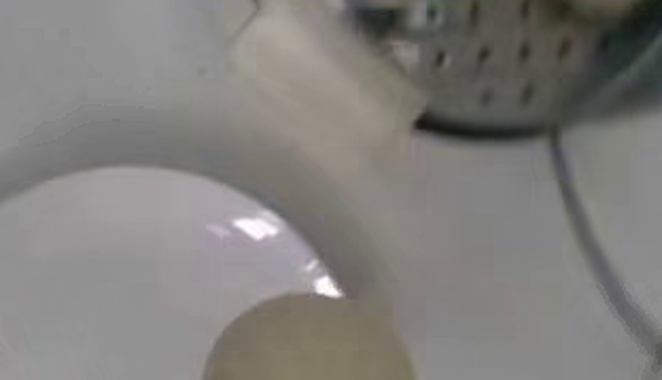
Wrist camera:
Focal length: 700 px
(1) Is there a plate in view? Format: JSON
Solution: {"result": true}
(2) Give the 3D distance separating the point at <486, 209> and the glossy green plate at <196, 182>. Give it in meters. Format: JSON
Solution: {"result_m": null}
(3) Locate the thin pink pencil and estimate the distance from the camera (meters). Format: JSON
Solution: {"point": null, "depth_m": null}
